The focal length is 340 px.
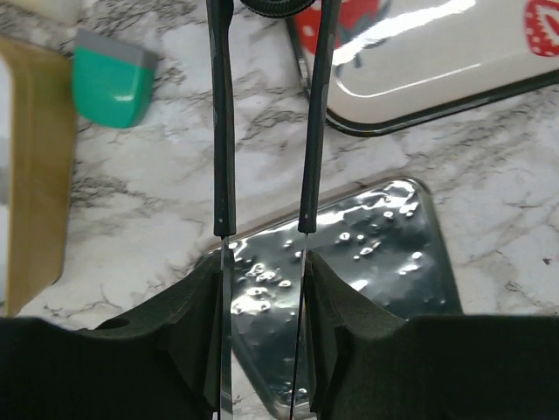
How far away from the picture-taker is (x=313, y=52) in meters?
0.209

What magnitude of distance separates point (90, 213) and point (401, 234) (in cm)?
23.6

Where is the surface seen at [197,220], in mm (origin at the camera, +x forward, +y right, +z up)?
(258, -64, -4)

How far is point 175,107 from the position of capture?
23.1 centimetres

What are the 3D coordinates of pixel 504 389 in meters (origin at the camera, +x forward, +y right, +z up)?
(0.029, 0.019, -0.015)

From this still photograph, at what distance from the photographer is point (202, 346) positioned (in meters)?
0.093

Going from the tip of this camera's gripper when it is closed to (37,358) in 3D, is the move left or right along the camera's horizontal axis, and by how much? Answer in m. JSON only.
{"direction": "left", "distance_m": 0.019}

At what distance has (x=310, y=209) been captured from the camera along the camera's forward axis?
0.121m

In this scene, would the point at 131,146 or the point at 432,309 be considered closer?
the point at 131,146

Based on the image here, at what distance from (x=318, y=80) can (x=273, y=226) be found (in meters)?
0.154

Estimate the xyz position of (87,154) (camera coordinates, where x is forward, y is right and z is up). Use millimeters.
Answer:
(243, -139, 43)

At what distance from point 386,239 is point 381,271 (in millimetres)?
28

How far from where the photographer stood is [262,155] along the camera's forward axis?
0.242m

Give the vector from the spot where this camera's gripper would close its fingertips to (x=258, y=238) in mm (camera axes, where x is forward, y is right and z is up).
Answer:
(113, -11, 0)

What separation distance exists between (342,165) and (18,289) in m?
0.232

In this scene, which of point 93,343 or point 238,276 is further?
point 238,276

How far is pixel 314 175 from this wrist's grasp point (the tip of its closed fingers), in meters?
0.047

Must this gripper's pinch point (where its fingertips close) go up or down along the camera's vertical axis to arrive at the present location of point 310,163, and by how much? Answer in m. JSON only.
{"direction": "up", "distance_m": 0.037}

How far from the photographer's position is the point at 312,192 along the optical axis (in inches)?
4.72

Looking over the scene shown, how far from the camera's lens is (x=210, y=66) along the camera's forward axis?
0.732ft

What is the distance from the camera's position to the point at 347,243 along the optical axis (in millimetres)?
263

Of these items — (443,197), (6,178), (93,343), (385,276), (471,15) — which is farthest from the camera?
(385,276)

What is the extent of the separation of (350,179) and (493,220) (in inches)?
4.50

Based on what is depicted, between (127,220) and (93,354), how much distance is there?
0.234 metres

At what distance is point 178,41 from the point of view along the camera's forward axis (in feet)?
0.716

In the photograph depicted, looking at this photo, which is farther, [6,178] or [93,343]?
[6,178]

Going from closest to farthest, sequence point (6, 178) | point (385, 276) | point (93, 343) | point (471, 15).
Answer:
point (93, 343)
point (6, 178)
point (471, 15)
point (385, 276)
